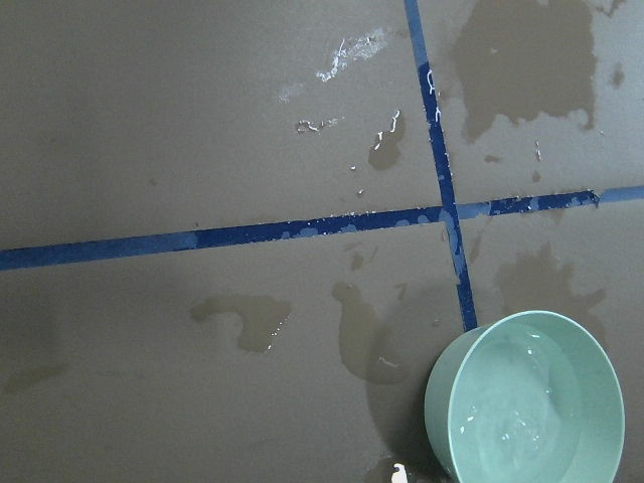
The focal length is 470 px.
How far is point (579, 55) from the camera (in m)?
0.36
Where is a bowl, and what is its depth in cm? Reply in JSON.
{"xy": [524, 405], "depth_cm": 29.6}
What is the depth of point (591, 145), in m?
0.35
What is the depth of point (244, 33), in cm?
27.6
